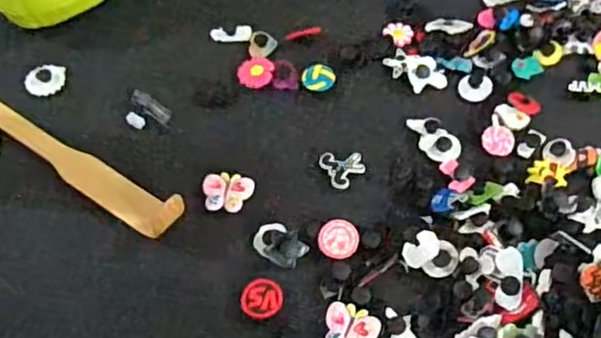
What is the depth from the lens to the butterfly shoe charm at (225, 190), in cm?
42.4
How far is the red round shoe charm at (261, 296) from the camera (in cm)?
38.5
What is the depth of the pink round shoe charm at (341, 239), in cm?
40.7
